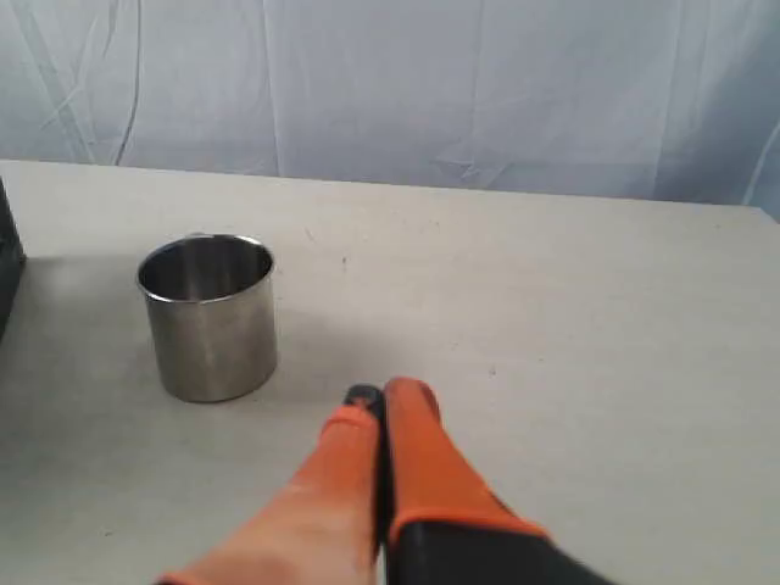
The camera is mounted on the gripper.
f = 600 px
Is the mug at <210, 317> positioned to the left or right of the gripper in this frame? Left
Along the gripper's forward direction, how far do the fingertips have left to the mug at <210, 317>? Roughly is fine. About 0.22 metres
